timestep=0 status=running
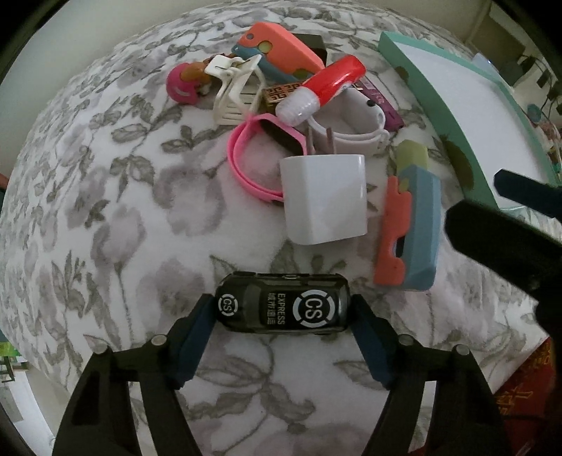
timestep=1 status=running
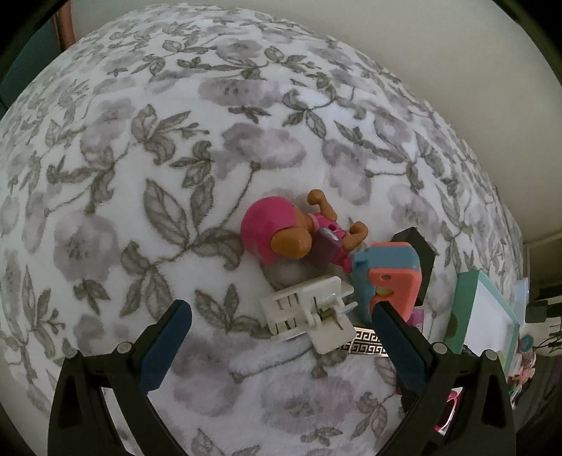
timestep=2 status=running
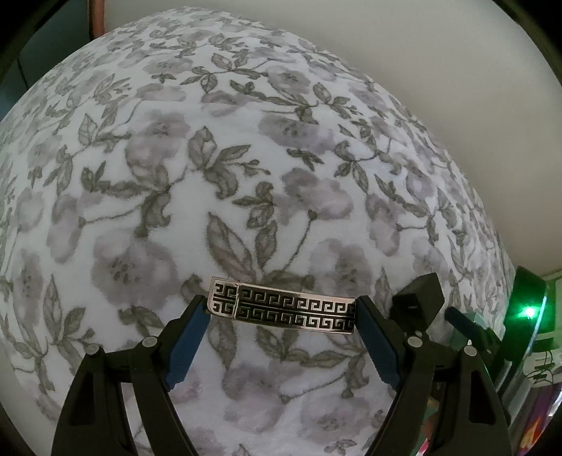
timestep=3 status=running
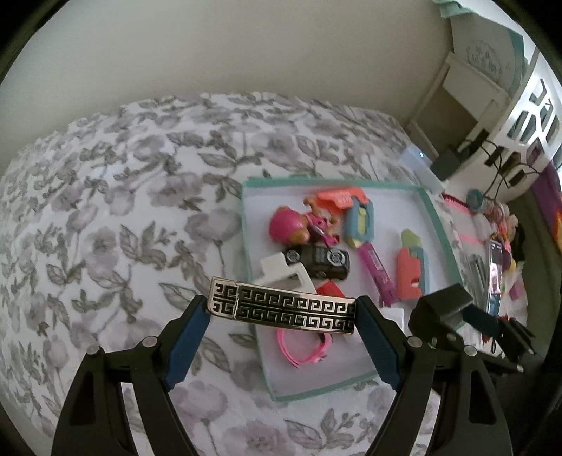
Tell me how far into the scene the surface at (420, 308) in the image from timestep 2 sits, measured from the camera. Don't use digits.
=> fifteen centimetres
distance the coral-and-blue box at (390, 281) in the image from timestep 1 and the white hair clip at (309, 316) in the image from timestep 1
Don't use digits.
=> five centimetres
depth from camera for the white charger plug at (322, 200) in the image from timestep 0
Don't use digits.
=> ten centimetres
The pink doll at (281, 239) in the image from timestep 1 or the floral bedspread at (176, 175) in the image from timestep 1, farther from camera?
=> the floral bedspread
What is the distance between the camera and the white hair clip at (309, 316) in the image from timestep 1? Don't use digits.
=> ten centimetres
